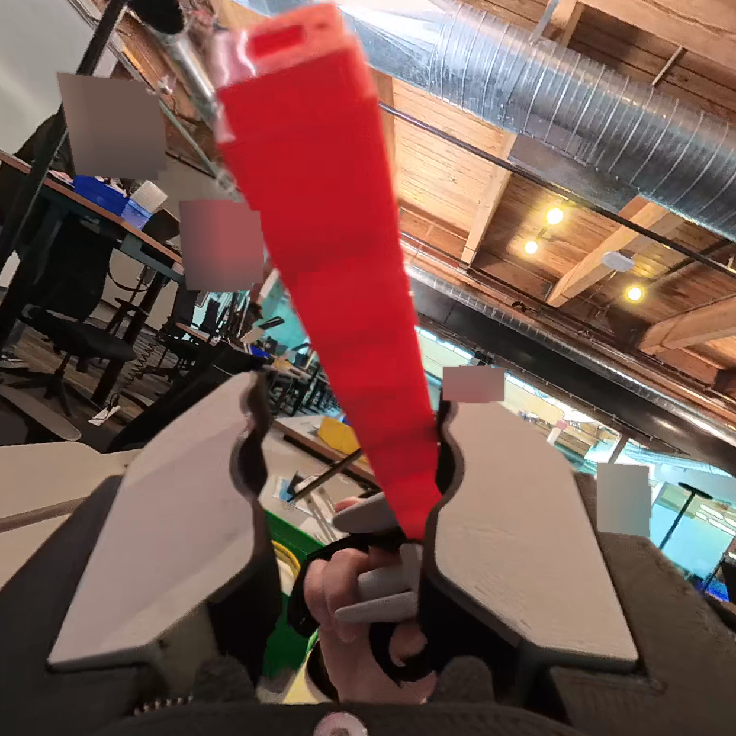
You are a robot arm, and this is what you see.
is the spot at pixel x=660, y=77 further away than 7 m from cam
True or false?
False.
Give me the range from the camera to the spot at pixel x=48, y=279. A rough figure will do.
2.6 m.
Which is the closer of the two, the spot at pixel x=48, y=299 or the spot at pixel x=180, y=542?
The spot at pixel x=180, y=542.
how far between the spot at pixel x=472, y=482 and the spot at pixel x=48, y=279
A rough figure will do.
3.1 m.
